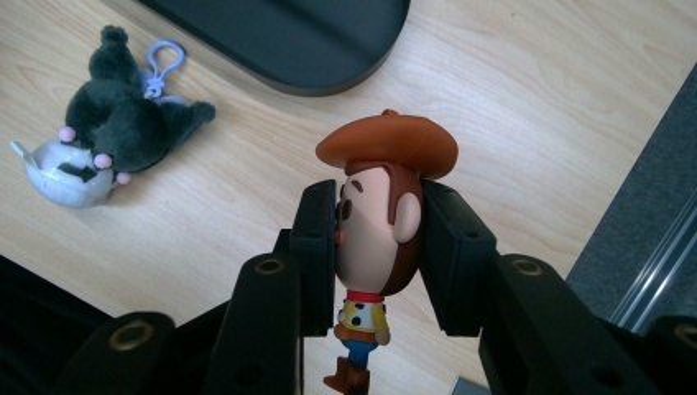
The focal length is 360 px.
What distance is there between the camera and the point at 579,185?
0.990ft

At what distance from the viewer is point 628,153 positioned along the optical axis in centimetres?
30.2

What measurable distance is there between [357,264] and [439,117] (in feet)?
0.768

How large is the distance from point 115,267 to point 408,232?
29.3 centimetres

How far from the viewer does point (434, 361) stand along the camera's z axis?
302 millimetres

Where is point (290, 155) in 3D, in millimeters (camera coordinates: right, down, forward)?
(-47, -34, 293)

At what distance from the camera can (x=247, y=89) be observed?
0.290 meters

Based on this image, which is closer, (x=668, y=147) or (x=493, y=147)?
(x=493, y=147)

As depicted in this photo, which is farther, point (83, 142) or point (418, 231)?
point (83, 142)

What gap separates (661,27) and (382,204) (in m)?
0.360

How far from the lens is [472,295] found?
7.8 centimetres

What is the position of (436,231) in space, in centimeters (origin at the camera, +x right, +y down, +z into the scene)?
(2.2, 0.8, 8.7)

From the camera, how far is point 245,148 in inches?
11.49

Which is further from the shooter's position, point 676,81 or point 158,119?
point 676,81

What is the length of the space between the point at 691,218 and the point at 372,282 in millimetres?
1277

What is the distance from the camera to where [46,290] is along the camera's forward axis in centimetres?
31.7

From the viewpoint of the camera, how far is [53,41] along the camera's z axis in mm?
285

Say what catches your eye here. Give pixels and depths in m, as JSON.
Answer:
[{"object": "fluffy grey toy", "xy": [124, 134], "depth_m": 0.244}, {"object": "cowboy toy", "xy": [378, 239], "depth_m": 0.089}, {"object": "wooden table", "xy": [512, 116], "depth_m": 0.298}]
